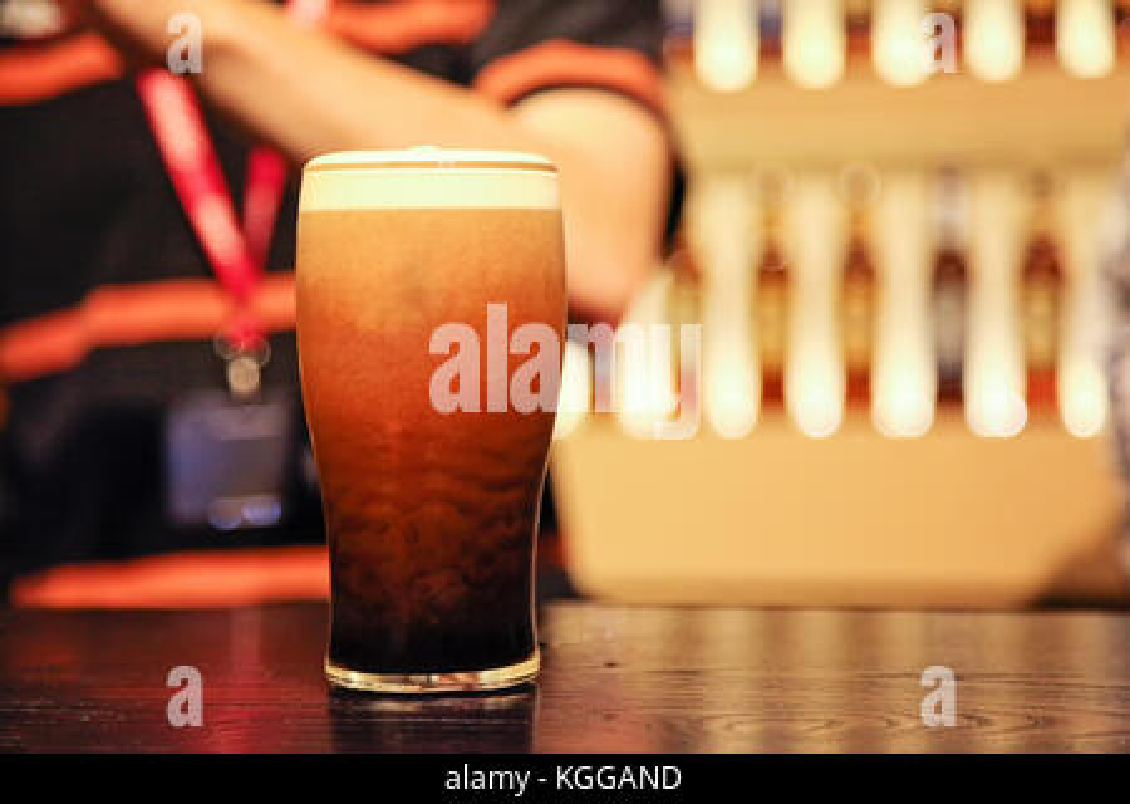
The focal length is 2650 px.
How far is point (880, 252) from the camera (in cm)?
276.4
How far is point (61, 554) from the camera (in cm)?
147.3
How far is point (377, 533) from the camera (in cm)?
90.0
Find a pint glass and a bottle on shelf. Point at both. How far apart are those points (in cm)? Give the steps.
Pint glass: at (398, 415), depth ≈ 89.0 cm
Bottle on shelf: at (1040, 297), depth ≈ 273.2 cm
Gap across the image ≈ 55.8 cm
Depth gap = 273.2 − 89.0 = 184.2 cm
Straight-line distance = √(gap across the image² + depth gap²) = √(55.8² + 184.2²) = 192.5 cm
